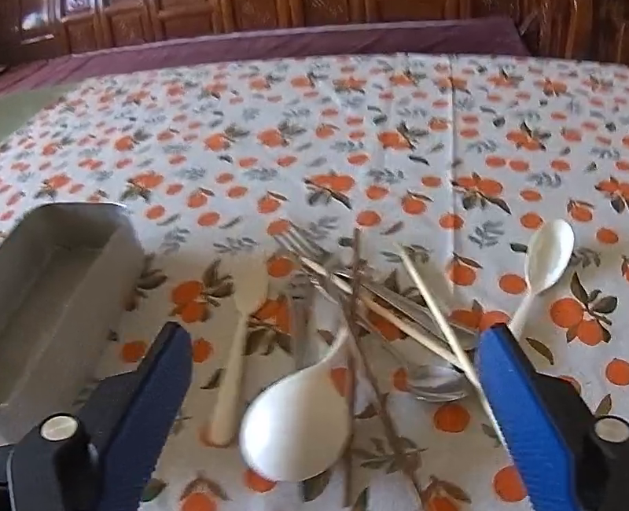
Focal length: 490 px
(1) So how far is the large white soup spoon located at column 299, row 418 from the small white spoon located at column 543, row 261 in millimeters? Digits only.
Solution: 222
(2) Estimate the true distance between the tablecloth located at column 496, row 167 and the cream fork located at column 240, row 347. (in millimeters) Digits only.
Solution: 296
(3) Let me check the distance from the point at column 121, row 330 to the point at column 59, row 251. (in millimeters) Digits only.
Solution: 138
(4) I need the actual distance from the point at column 120, row 87 to the point at column 378, row 86, not the on-screen one. (in millimeters) Digits only.
Solution: 461
(5) how far away is the cream fork located at column 240, row 347 from the camera in this shot
(in millimeters) Digits only.
Solution: 318
